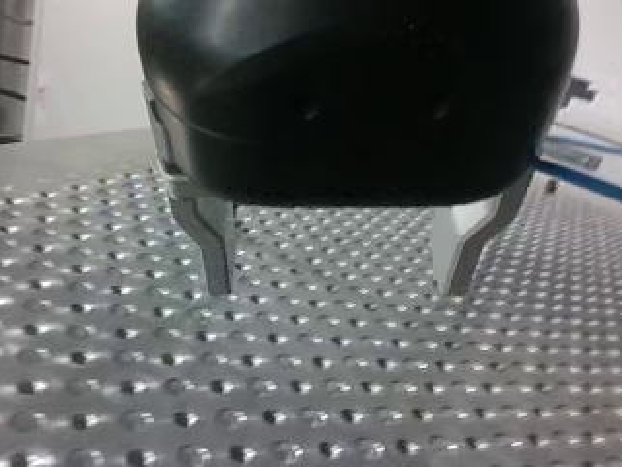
Q: Let me know the depth of point (339, 216).
A: around 374 mm
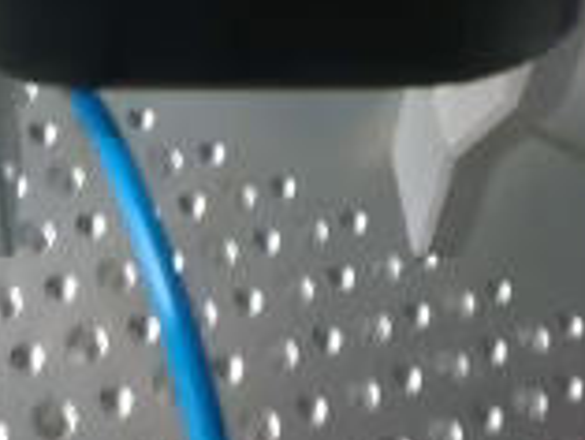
Q: Let me know the depth of point (139, 385).
A: around 232 mm
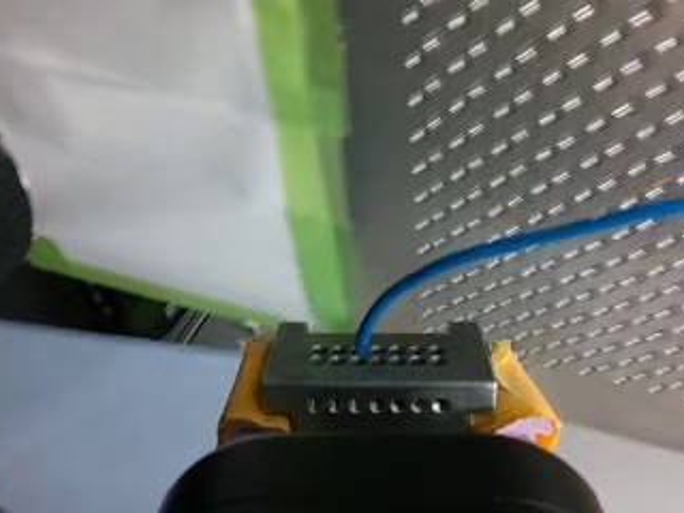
Q: Let me know the depth of the bench at pixel (603, 110).
A: around 265 mm
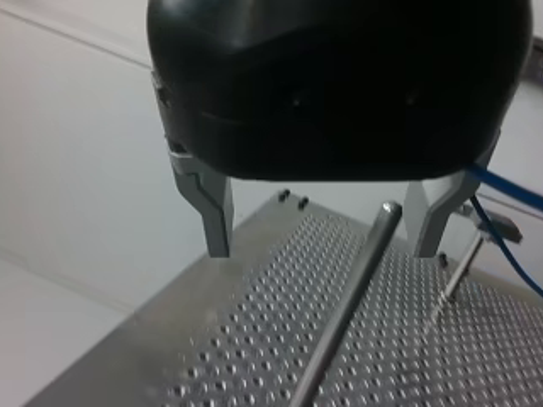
Q: Let me know the depth of the post at pixel (347, 297).
A: around 273 mm
